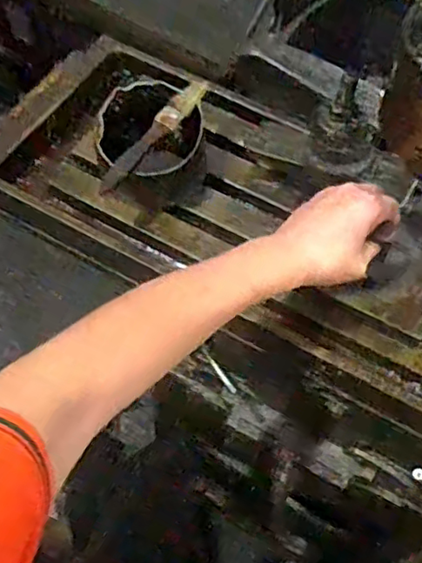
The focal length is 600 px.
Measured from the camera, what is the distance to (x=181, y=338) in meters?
0.391

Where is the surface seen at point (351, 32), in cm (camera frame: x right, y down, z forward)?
(17.1, -29.6, 77.5)

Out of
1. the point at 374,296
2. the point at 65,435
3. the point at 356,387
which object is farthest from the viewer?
the point at 356,387

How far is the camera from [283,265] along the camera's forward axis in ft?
1.442

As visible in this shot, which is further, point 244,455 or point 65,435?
point 244,455

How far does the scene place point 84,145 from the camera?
675mm

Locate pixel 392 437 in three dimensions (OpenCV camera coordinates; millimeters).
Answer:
(194, 167, 622)

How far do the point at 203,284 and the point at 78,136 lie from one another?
33.6 centimetres

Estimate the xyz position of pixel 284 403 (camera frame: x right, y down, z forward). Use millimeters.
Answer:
(82, 137, 659)

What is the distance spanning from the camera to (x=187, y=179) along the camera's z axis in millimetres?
638

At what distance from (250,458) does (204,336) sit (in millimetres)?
311

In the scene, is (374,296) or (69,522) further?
(69,522)

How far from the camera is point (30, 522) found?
27.8 centimetres

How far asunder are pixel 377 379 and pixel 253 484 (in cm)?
23.3

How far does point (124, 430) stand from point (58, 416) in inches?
13.99

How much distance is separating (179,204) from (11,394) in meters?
0.360

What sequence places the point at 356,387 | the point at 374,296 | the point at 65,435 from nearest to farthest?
the point at 65,435
the point at 374,296
the point at 356,387

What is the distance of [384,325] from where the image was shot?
534mm

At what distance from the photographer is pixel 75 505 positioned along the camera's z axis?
652mm

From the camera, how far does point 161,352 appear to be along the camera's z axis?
0.383m

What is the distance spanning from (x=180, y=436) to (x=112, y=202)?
275mm

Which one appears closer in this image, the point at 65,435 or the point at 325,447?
the point at 65,435

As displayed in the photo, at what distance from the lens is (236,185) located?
66.2 cm
